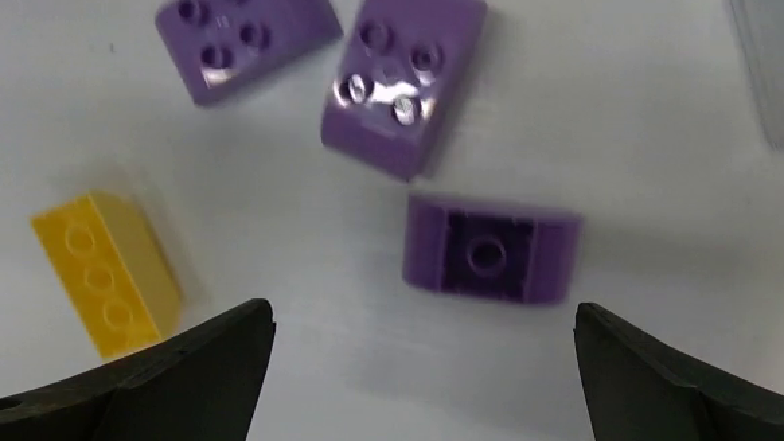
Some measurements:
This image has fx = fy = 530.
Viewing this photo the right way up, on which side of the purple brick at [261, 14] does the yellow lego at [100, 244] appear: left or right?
left
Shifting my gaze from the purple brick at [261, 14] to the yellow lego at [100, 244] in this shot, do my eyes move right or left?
left
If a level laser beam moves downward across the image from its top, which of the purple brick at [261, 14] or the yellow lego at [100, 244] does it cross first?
the purple brick
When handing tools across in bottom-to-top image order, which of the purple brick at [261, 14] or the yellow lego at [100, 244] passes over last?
the purple brick
